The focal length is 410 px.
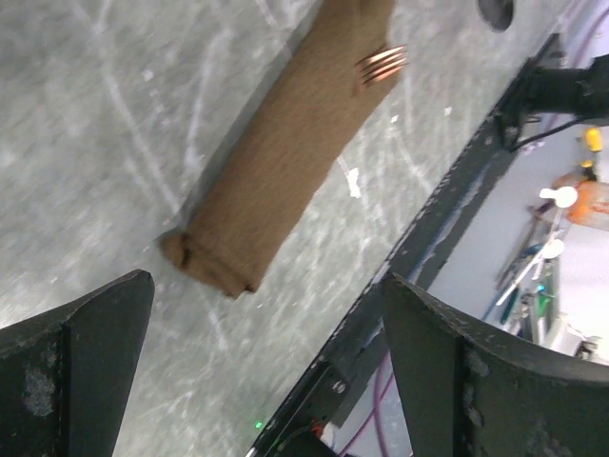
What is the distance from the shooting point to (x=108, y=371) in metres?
0.11

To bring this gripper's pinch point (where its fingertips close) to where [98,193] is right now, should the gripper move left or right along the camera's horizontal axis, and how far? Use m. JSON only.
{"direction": "left", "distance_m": 0.112}

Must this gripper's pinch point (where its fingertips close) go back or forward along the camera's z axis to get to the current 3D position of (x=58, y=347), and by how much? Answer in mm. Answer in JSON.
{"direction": "back", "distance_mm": 65}

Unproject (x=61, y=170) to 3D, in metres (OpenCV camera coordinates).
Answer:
(-0.139, -0.033, 0.227)

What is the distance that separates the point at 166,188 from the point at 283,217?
90 mm

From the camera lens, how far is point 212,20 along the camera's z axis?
266 mm

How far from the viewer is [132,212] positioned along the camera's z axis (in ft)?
0.86

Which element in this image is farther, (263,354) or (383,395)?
(383,395)

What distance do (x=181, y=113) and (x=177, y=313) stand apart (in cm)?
14.7

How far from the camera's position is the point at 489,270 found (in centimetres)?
73.7

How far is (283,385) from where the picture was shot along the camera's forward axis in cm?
42.1

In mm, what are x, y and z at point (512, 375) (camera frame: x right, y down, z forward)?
(33, 23, 67)

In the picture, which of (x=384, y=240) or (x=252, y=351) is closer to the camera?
(x=252, y=351)

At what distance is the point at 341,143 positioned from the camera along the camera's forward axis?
1.118 feet

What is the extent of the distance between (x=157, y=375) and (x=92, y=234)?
127 mm

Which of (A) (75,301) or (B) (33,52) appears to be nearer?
(A) (75,301)

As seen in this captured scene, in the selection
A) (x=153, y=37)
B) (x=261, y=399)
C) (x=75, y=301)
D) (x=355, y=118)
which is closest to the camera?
(x=75, y=301)

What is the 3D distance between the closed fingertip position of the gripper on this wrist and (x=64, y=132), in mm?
159

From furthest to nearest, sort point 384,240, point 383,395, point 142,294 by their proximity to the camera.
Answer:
point 383,395, point 384,240, point 142,294

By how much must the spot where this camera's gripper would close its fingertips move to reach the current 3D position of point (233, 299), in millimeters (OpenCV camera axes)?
(-41, 36, 167)

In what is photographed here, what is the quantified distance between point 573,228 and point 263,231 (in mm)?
1209

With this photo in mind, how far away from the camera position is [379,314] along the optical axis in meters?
0.51

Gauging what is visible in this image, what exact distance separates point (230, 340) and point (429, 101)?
333 mm

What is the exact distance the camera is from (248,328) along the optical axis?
36.4 cm

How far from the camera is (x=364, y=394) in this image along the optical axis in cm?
53.6

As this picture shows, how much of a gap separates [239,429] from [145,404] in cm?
11.9

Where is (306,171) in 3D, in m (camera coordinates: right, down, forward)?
(0.001, -0.044, 0.323)
